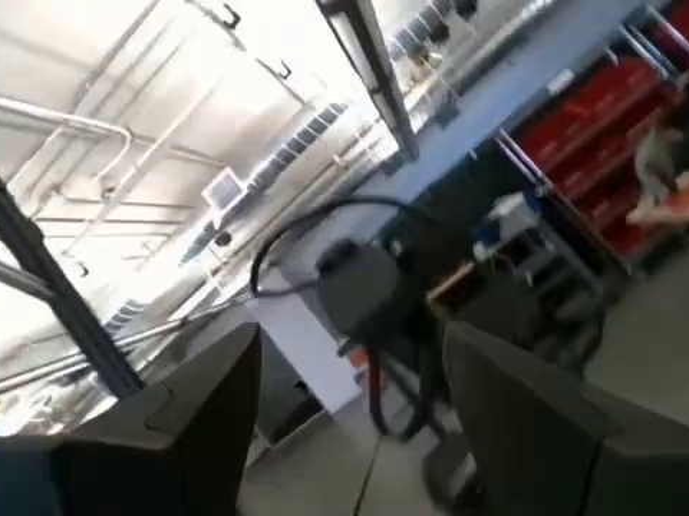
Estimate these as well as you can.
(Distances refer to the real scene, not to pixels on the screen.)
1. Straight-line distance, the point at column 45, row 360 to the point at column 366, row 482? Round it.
8 feet
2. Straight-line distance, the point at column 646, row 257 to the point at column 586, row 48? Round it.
5 feet
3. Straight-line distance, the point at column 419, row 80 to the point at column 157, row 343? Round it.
11 feet
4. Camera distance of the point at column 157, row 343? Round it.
15 feet
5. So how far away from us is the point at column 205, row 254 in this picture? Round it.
14 feet
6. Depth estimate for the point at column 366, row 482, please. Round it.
11 feet
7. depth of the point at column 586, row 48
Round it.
12 feet
